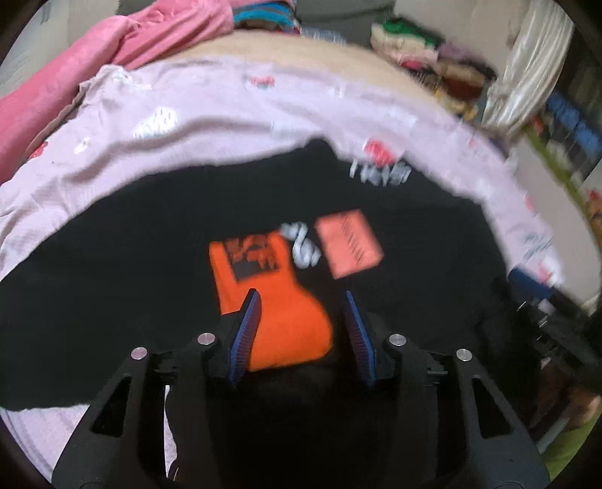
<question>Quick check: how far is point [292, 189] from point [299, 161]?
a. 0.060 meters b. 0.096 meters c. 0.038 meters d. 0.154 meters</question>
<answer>c. 0.038 meters</answer>
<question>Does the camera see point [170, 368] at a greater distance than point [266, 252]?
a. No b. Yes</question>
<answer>a. No</answer>
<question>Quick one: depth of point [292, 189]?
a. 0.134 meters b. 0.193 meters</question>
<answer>b. 0.193 meters</answer>
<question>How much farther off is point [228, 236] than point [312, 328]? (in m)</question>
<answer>0.025 meters</answer>
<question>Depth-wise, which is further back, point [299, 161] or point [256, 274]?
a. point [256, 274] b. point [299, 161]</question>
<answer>b. point [299, 161]</answer>
